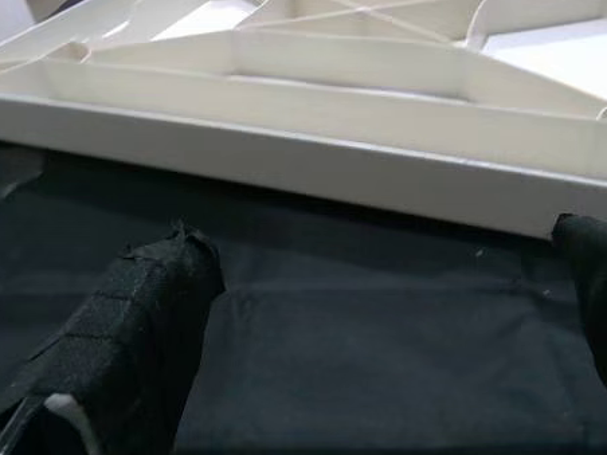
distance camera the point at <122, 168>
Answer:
13.2 inches
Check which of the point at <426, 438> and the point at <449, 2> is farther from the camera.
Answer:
the point at <449, 2>
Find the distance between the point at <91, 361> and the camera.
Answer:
2.6 inches
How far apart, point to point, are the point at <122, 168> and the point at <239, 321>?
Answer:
5.9 inches
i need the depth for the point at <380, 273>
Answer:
9.6 inches
